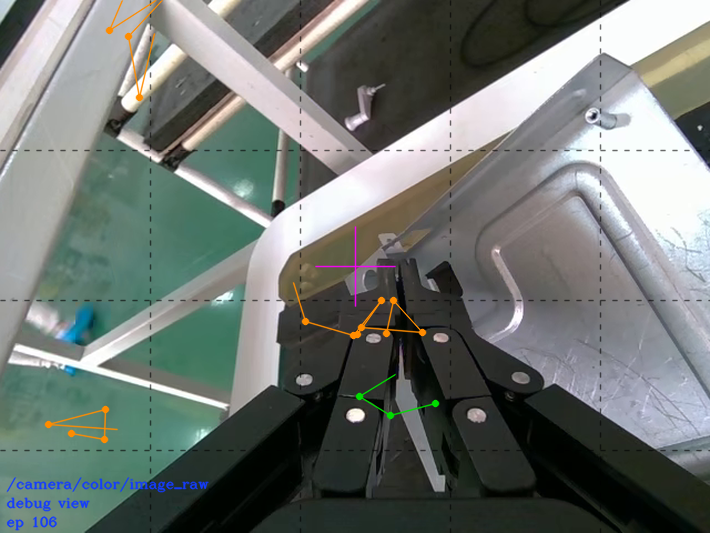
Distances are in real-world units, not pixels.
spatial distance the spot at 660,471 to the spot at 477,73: 91.5 cm
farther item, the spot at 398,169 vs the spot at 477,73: the spot at 477,73
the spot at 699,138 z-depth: 18.6 cm
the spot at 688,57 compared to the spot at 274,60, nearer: the spot at 688,57
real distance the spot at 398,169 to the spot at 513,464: 29.6 cm
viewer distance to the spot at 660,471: 7.9 cm
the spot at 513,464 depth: 8.1 cm
